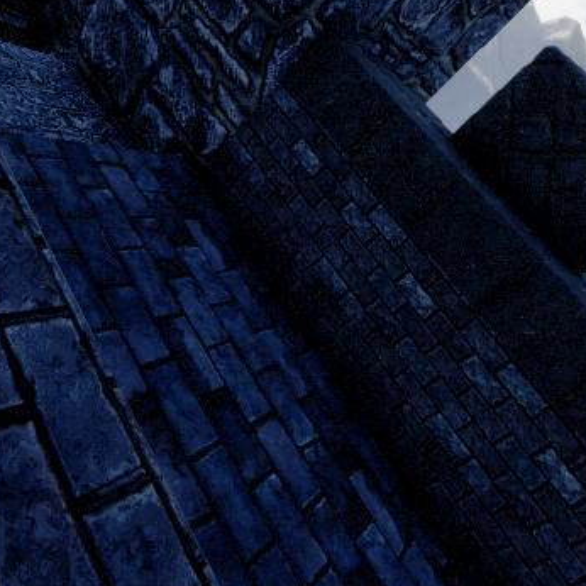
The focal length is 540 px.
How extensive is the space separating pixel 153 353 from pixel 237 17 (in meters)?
2.86

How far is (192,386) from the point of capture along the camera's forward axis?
316 cm

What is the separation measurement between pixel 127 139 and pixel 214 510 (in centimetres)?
355

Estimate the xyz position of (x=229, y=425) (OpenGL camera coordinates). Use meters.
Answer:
(-0.36, -0.72, -3.22)

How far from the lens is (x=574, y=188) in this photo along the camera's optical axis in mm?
3762

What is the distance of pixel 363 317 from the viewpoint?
4038 mm

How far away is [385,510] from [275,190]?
7.70ft

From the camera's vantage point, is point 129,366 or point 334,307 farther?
point 334,307

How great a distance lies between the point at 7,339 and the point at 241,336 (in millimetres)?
2435

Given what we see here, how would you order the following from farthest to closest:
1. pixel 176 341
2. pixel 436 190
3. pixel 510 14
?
pixel 510 14 → pixel 436 190 → pixel 176 341

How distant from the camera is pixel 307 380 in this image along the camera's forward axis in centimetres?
397

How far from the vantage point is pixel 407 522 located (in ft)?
12.5

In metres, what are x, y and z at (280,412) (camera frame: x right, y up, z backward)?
(-0.08, -0.71, -3.58)

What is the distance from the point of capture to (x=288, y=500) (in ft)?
10.4

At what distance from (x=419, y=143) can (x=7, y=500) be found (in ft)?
10.6

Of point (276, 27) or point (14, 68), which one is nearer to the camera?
point (276, 27)

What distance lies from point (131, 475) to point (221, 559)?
1.52 meters

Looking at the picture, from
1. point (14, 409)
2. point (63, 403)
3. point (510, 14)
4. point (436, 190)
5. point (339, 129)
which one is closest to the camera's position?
point (14, 409)

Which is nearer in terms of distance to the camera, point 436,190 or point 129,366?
point 129,366

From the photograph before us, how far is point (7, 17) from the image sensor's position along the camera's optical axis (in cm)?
844

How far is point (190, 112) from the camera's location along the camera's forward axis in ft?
15.1

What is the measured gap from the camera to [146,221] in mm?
3798

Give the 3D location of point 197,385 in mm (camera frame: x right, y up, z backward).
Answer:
(-549, -500, -3221)
